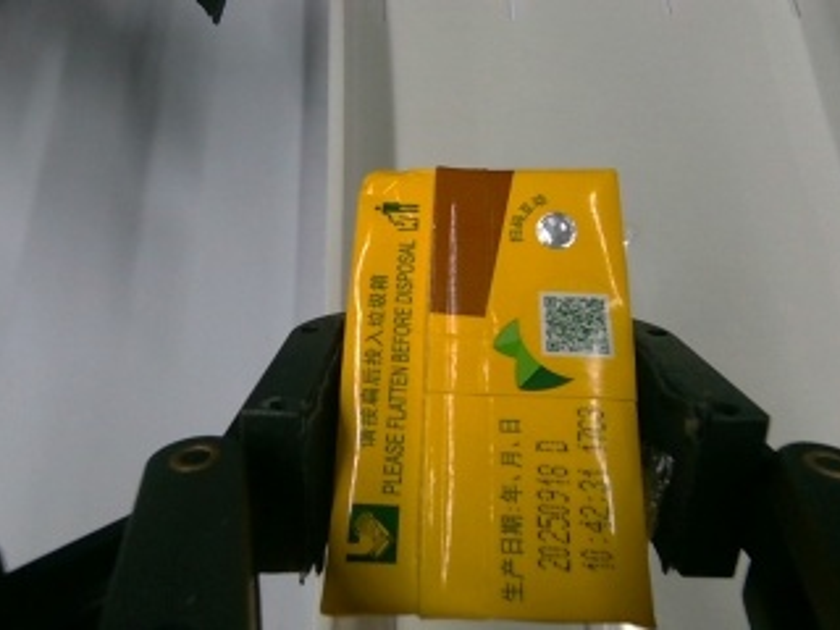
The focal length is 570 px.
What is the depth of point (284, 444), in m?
0.064
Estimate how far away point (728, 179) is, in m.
0.206
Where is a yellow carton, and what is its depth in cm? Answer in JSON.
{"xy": [486, 518], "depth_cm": 6.1}
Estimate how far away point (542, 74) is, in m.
0.224
